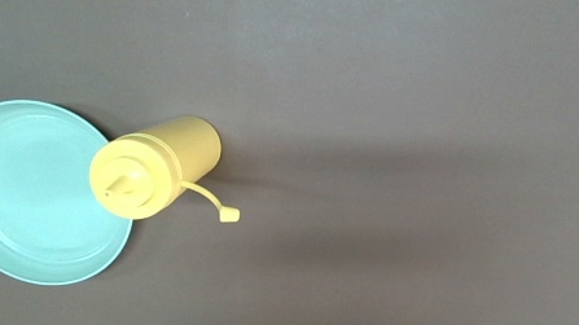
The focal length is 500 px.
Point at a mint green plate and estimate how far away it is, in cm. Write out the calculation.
Pixel: (18, 201)
Edges: (4, 102), (59, 284)
Span in the image = sqrt((59 - 4)^2 + (284 - 102)^2) = 190 px
Actual span ≈ 19.8 cm
Distance = focal length * actual span / span in the image = 500 * 19.8 / 190 = 52.1 cm
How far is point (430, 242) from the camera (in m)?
0.555
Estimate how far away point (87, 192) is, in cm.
53.6
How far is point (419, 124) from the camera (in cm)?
51.9
